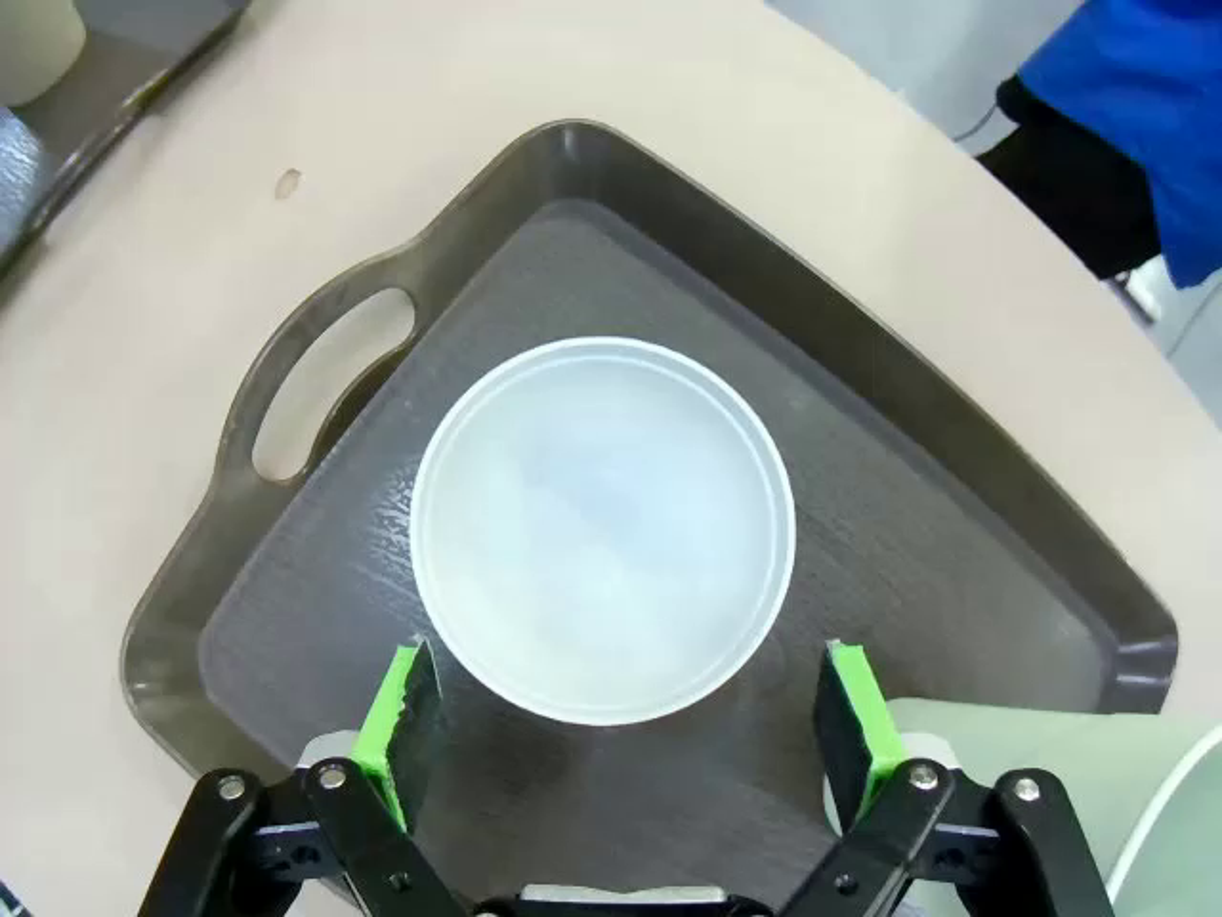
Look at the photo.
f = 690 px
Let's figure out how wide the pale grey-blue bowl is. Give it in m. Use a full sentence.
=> The width of the pale grey-blue bowl is 0.114 metres.
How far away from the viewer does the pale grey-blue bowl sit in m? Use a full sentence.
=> From the lens, the pale grey-blue bowl is about 0.243 metres away.
